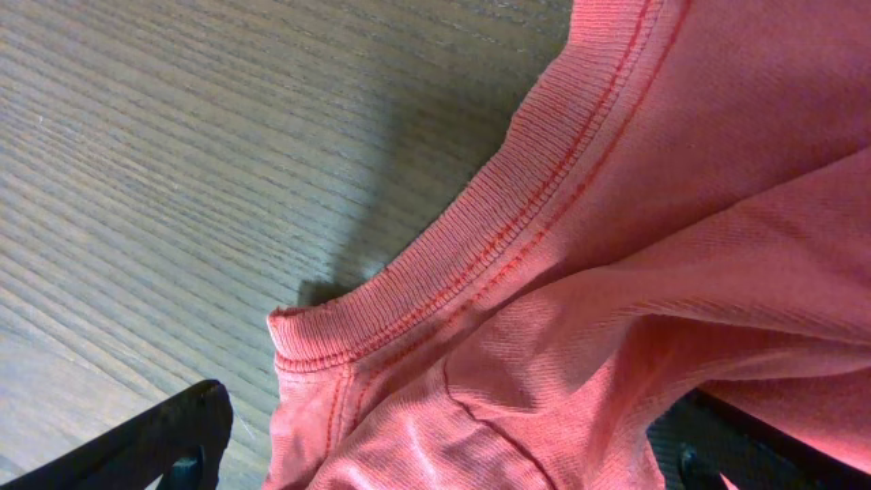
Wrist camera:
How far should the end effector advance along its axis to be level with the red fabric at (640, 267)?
To be level with the red fabric at (640, 267), the gripper must still advance 1.6 cm.
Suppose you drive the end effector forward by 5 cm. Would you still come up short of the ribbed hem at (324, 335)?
nope
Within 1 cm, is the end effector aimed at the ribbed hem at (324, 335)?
nope
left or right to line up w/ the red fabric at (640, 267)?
With respect to the fingers, the red fabric at (640, 267) is located on the right.
